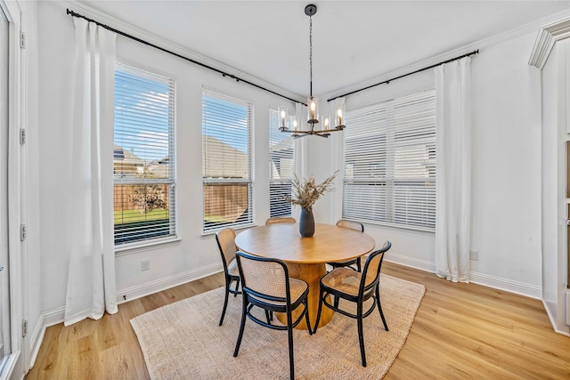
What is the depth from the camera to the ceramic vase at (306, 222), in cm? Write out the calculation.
Opposite edges: (306, 207), (306, 237)
Physical size parallel to the image plane ≈ 29.0 cm
Size in the image = 237 - 207 = 30 px
Focal length ≈ 240 px
Depth = focal length * physical size / size in the image = 240 * 29.0 / 30 = 232.0 cm
